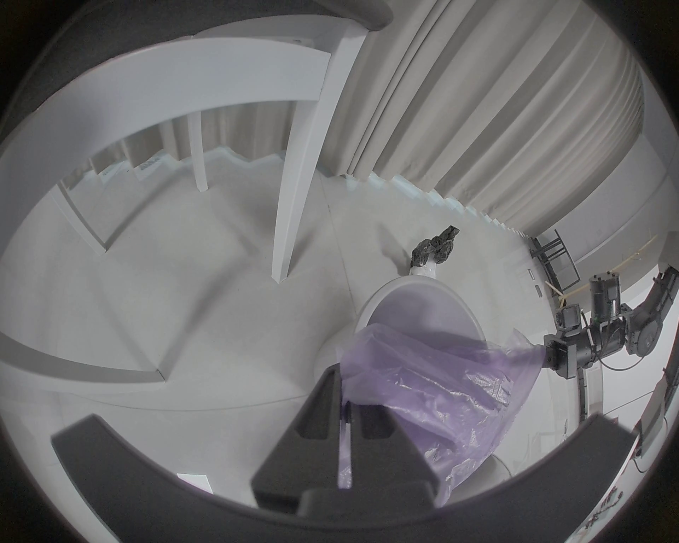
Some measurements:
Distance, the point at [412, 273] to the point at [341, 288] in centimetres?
Roughly 22.8 cm.
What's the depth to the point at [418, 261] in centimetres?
Roughly 50.6 cm.
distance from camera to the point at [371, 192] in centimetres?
Roughly 71.3 cm.
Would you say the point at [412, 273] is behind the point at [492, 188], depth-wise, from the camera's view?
No.
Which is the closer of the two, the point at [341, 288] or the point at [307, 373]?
The point at [307, 373].
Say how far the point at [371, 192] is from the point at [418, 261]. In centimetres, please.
Roughly 37.5 cm.
